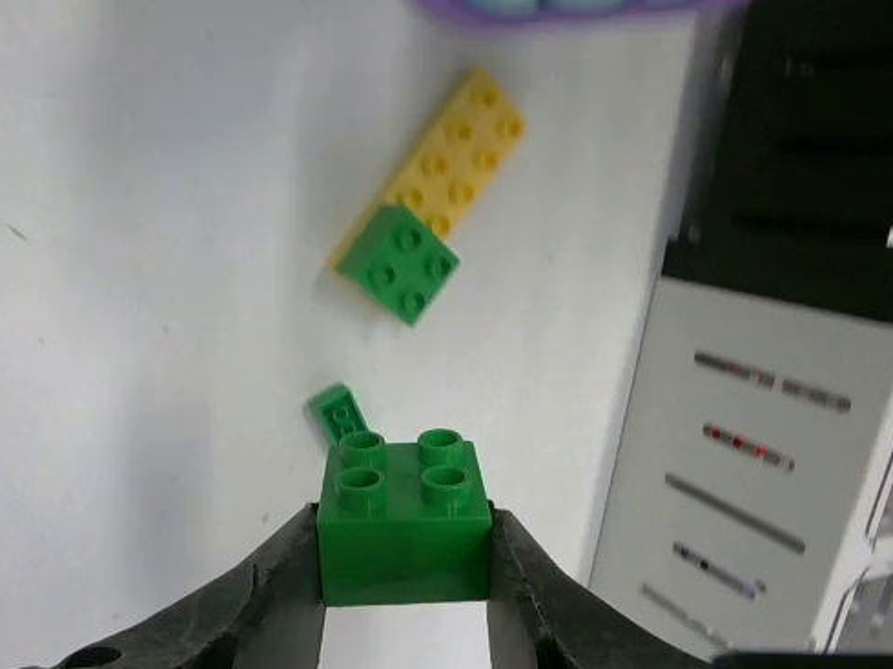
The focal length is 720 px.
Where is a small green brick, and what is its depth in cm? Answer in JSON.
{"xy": [400, 259], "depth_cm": 25.8}
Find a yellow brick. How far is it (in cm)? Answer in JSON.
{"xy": [460, 154], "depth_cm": 27.5}
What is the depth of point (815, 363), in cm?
28.6
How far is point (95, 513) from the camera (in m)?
0.262
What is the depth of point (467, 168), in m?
0.278
